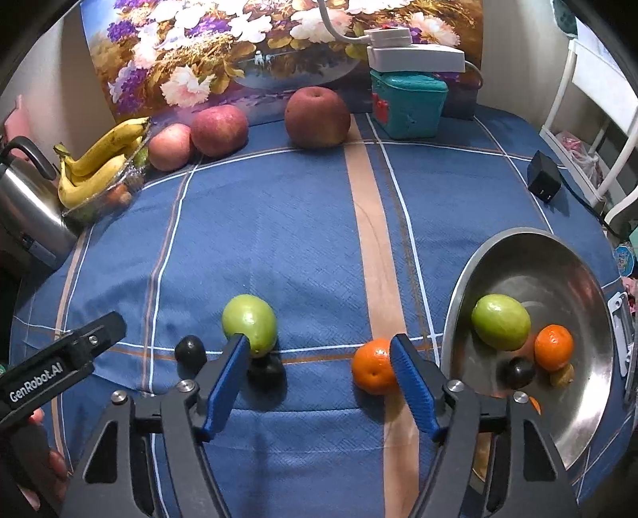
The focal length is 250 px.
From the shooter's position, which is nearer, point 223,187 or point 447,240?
point 447,240

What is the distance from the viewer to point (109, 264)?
0.738ft

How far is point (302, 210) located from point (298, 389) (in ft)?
0.49

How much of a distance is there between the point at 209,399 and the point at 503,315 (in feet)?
0.57

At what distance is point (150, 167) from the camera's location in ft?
0.91

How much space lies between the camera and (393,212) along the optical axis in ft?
0.68

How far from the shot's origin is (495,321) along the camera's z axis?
5.18 inches

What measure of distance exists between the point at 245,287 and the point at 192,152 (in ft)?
0.75

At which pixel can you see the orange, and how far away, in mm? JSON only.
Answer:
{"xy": [373, 367], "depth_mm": 134}

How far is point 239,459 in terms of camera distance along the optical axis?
0.445 feet

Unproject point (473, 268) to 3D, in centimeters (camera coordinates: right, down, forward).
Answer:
(11.0, -0.4, 14.7)

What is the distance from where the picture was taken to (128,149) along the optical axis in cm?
23.8

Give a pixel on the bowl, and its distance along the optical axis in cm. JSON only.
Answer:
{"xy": [518, 255], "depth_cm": 16.5}

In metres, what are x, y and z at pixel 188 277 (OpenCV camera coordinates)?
(-0.119, 0.003, 0.204)

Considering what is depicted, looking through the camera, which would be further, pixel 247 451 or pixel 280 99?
pixel 280 99

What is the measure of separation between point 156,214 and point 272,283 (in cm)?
18.9

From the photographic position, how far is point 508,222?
0.645 ft

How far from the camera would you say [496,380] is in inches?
5.55
